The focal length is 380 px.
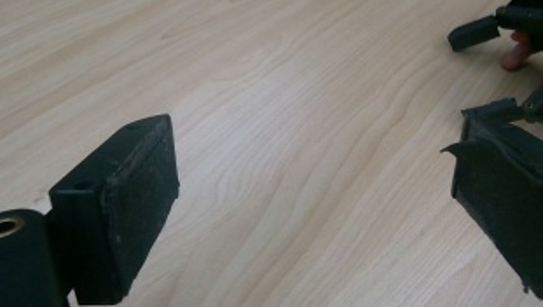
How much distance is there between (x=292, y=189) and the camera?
271 millimetres

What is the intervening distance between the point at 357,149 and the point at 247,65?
0.12m

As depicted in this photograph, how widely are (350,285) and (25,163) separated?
23.3cm

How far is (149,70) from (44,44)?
88 millimetres

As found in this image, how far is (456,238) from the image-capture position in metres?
0.26

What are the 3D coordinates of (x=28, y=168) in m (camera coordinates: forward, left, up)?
(0.265, 0.164, -0.010)

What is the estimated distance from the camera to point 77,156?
0.890ft

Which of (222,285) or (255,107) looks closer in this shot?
(222,285)

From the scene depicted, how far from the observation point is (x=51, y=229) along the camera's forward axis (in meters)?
0.07

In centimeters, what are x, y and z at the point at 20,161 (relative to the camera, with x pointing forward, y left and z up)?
(26.6, 17.1, -0.5)

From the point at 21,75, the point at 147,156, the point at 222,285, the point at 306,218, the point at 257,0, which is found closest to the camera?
the point at 147,156

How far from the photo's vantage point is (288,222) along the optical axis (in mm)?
260

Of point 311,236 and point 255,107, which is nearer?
point 311,236

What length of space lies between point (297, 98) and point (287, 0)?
4.50 inches

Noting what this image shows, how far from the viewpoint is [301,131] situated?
0.29 m

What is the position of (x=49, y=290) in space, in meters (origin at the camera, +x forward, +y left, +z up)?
(0.056, 0.032, -0.020)

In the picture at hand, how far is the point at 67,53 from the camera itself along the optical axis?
0.31 m

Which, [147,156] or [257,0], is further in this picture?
[257,0]

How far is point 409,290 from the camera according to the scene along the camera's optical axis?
246mm

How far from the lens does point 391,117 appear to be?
308 millimetres

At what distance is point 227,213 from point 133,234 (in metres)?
0.18

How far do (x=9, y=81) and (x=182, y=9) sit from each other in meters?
0.15

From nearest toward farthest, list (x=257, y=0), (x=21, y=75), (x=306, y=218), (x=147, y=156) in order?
(x=147, y=156)
(x=306, y=218)
(x=21, y=75)
(x=257, y=0)
